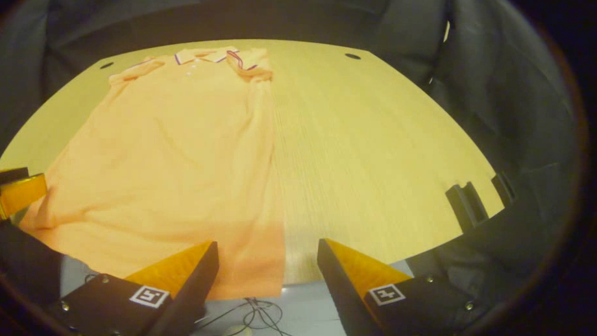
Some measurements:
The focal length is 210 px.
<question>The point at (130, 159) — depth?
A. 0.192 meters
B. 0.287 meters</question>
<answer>A</answer>
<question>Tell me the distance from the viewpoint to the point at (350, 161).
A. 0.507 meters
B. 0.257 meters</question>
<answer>B</answer>
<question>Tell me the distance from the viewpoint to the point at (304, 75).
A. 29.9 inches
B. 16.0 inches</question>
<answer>B</answer>
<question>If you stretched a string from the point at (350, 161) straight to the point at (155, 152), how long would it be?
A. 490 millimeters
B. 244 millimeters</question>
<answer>B</answer>
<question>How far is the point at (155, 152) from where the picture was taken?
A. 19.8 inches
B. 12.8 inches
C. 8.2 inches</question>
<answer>C</answer>
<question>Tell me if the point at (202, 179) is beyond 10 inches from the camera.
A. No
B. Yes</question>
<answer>A</answer>
